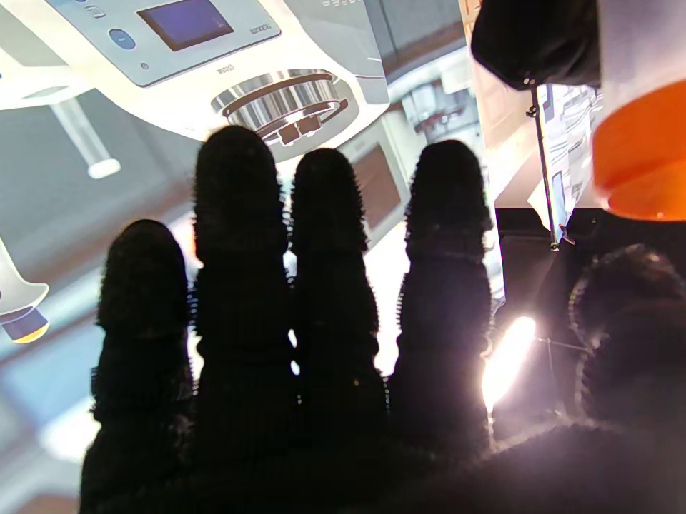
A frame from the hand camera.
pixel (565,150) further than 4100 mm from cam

no

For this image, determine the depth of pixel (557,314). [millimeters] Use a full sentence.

Along the camera's viewing axis, pixel (557,314) is 3105 mm out.

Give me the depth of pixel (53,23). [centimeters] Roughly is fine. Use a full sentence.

Pixel (53,23) sits 46 cm from the camera.

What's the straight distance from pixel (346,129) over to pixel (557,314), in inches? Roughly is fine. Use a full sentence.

The 3D distance between pixel (346,129) and pixel (557,314) comes to 114 in.

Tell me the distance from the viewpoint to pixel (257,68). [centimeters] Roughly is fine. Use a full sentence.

Pixel (257,68) has a depth from the camera of 67 cm.

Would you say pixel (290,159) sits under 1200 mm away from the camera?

yes

